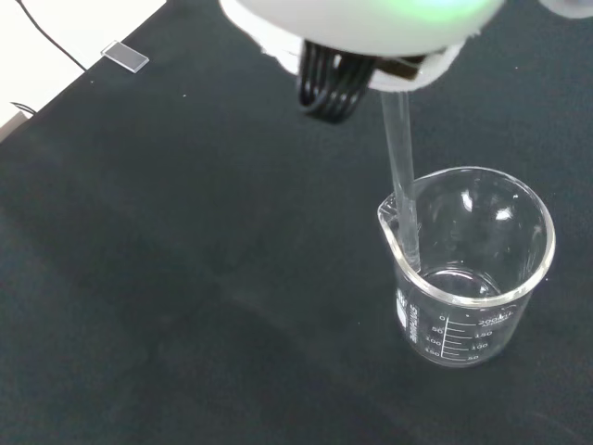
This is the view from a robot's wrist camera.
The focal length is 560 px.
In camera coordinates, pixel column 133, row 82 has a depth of 47 cm.
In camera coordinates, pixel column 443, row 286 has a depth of 33 cm.
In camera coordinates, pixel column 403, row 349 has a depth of 32 cm.
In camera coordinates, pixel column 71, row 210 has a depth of 41 cm.
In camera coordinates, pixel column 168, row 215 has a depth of 40 cm.
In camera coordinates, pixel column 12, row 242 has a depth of 40 cm.
